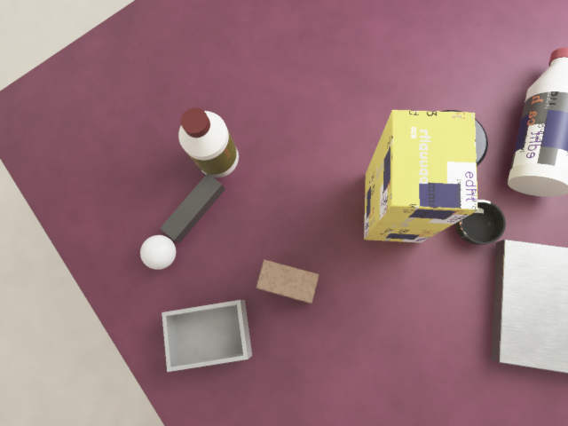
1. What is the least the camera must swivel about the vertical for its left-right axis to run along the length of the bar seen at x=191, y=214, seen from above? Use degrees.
~51°.
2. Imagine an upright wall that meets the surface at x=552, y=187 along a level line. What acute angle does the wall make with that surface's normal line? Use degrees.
~90°.
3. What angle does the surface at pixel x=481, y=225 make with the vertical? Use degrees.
~90°.
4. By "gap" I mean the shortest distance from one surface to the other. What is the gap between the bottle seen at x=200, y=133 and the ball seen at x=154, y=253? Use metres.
~0.097m.
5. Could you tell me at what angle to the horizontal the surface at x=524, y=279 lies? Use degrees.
~0°.
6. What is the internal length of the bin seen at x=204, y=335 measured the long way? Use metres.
~0.085m.
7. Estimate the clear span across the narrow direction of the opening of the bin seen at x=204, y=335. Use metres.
~0.058m.
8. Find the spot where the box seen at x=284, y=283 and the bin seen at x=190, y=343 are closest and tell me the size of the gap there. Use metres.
~0.028m.
